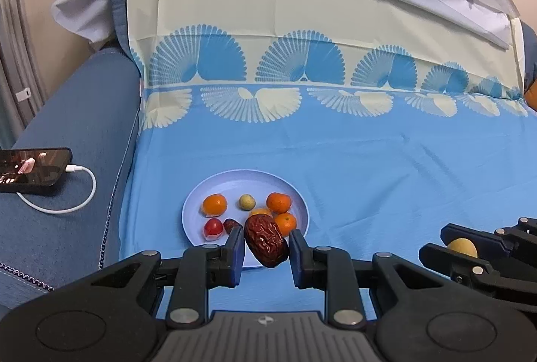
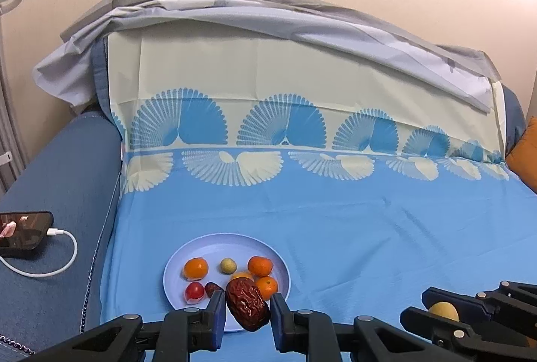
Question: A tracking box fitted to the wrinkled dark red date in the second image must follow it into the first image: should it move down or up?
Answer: Up

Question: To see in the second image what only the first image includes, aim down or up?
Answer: Down

